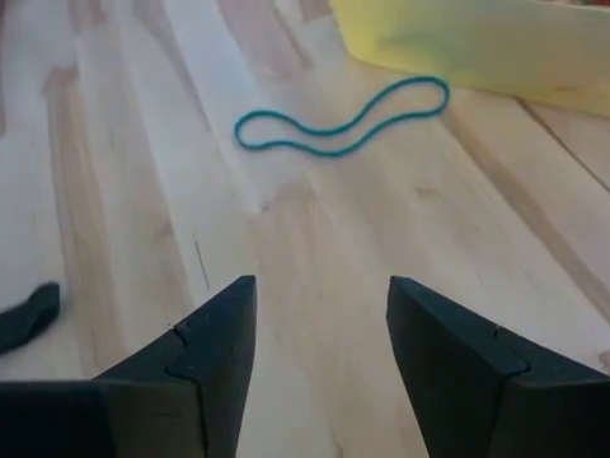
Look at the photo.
hand lateral shift for the shallow translucent yellow plastic bin at (x=601, y=61) ... right by 14.1 centimeters
the shallow translucent yellow plastic bin at (x=601, y=61) height off gripper centerline, wrist view ... up by 6.1 centimeters
forward distance from fingertips along the tool axis to the shallow translucent yellow plastic bin at (x=601, y=61) ... 12.0 centimeters
